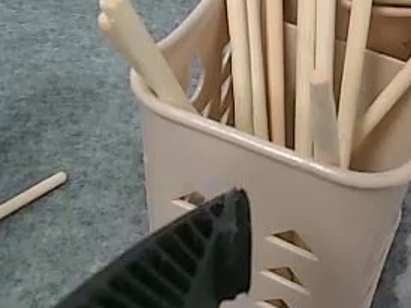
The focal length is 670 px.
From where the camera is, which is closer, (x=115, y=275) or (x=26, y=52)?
(x=115, y=275)

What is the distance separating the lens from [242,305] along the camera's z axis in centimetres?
20.8

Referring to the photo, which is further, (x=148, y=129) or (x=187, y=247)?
(x=148, y=129)

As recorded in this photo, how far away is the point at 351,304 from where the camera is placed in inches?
7.55

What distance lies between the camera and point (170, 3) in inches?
18.06

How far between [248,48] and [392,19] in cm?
4.6

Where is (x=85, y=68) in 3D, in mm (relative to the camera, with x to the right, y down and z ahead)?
(-70, -51, 409)

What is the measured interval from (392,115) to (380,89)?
10 millimetres

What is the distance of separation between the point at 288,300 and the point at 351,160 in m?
0.049

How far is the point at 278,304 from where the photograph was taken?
8.13 inches

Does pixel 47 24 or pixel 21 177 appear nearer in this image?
pixel 21 177

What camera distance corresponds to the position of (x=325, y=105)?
13.5cm

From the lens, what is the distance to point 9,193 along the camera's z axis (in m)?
0.344

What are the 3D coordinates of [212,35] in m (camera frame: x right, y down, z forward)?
(0.002, -0.037, 0.208)

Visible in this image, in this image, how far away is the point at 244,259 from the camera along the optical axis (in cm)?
12.5

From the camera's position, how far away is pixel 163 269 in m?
0.110

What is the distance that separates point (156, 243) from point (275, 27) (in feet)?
0.385

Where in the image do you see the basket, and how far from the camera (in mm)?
[302, 218], 166 mm
